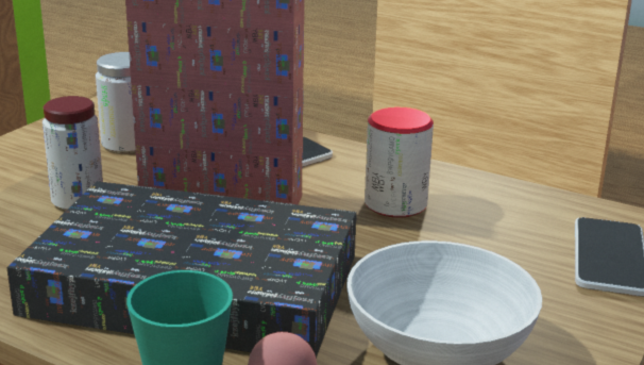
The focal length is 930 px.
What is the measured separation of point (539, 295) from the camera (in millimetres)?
801

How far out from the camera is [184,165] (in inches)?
41.46

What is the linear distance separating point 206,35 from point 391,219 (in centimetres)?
29.4

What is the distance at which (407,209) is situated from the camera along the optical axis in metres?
1.056

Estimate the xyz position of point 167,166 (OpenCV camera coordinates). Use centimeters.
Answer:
(-17.7, -1.8, 105.8)

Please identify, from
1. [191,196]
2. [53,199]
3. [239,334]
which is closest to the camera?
[239,334]

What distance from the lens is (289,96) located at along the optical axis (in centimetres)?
99.5

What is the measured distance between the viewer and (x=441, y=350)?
73.9cm

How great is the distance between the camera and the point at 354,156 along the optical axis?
3.999 feet

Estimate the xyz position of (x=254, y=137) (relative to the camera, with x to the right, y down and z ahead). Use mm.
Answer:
(-75, -49, 1023)

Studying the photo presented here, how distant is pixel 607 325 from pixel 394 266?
0.205 m

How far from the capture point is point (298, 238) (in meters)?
0.902

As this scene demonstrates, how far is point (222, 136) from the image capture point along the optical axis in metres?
1.029

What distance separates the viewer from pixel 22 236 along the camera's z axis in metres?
1.004

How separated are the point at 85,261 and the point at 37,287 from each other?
4.9 cm

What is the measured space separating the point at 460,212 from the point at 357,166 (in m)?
0.169

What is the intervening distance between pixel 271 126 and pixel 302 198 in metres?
0.126

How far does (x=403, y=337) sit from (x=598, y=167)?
7.082 ft

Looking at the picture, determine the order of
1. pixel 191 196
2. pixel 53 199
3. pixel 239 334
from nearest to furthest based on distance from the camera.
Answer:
pixel 239 334 < pixel 191 196 < pixel 53 199

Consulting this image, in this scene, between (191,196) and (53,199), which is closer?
(191,196)

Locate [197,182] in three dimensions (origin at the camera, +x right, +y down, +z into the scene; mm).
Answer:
(-143, 0, 1059)

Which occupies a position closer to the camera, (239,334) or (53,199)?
(239,334)
